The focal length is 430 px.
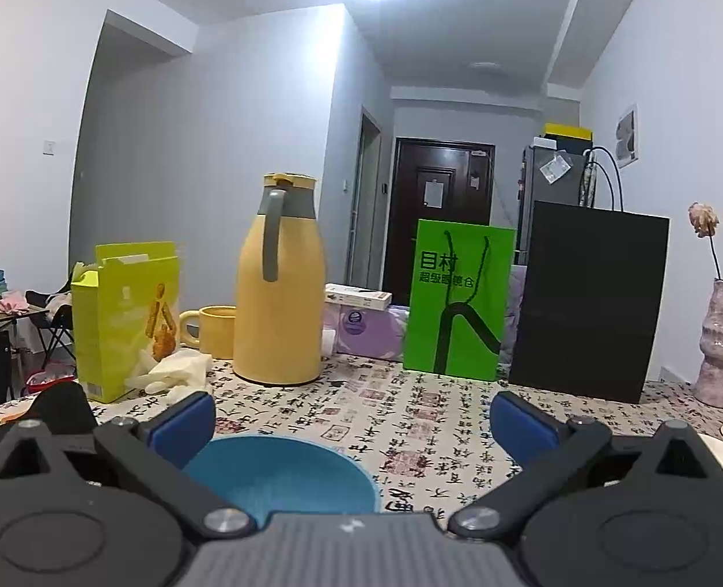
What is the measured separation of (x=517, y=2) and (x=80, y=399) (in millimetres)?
3468

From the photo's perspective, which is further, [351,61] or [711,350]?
[351,61]

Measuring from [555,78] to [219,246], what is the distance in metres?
3.431

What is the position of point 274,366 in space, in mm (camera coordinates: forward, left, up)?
(646, 133, -112)

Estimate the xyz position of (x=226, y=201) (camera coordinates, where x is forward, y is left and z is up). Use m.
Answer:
(3.284, 1.080, 0.739)

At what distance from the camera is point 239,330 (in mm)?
661

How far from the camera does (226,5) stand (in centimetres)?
293.6

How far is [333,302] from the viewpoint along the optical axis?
84.1cm

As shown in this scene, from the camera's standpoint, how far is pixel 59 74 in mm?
2051

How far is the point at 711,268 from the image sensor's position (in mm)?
1239

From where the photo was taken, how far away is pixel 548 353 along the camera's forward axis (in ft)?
2.380

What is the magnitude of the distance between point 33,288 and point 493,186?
483.2 centimetres

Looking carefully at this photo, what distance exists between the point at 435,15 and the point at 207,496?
3.795 m

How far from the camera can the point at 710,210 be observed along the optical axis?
0.654 m

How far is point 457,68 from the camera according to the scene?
160.32 inches

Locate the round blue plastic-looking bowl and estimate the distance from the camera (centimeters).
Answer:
(279, 473), 33.8 centimeters

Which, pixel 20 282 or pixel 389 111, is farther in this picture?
pixel 389 111

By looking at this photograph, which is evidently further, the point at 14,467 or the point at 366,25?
the point at 366,25
